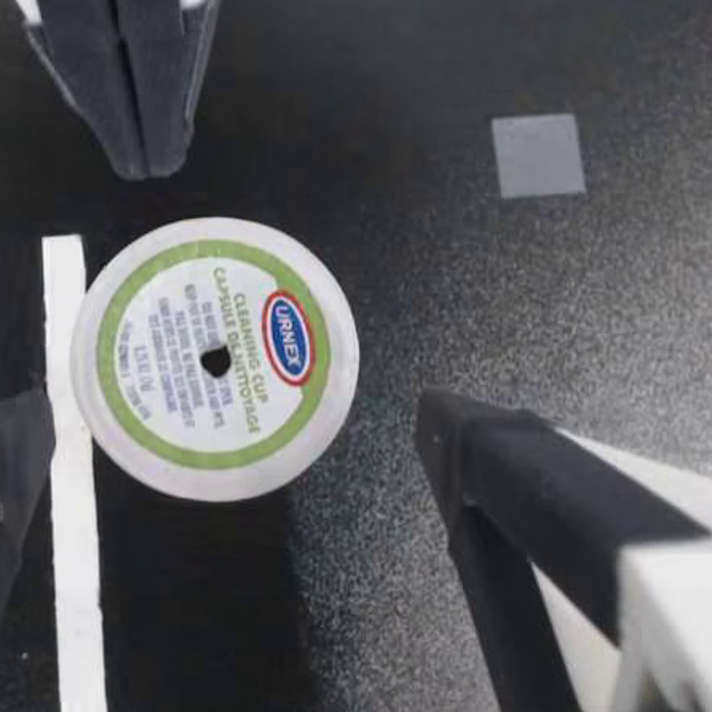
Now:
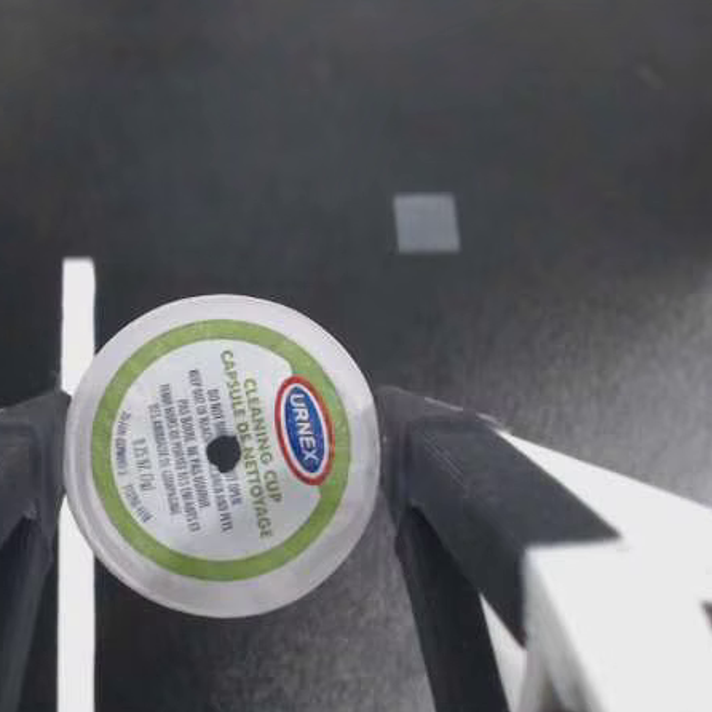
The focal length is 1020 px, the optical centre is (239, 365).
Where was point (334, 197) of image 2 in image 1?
[409, 128]
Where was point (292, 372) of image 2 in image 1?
moved
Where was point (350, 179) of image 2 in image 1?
[431, 101]
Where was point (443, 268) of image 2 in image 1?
[563, 225]
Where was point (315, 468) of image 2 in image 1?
moved
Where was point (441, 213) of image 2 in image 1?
[559, 144]
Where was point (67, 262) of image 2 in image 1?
[47, 245]
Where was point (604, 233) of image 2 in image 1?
out of view
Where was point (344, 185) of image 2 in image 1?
[422, 111]
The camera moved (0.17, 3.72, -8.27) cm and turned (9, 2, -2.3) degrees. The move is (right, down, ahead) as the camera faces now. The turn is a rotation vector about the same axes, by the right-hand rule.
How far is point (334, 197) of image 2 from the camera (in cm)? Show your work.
Match in image 1: (409, 128)
Lens distortion: small
Corrected for the turn = (409, 128) rotated by (-9, -2, 2.3) degrees = (375, 299)
Disparity in y = 299 - 197 = 102 px
Pixels from centre = 299 - 365 = -66 px
Depth = (focal length * move down - pixels from centre * move ahead) / disparity = (1020 * 3.72 - (-66) * (-8.27)) / 102 = (3794.4 - 545.82) / 102 = 3248.58 / 102 = 31.8 cm
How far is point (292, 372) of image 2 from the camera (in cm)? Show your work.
Match in image 1: it moved, so can't triangulate
Depth: about 12.7 cm
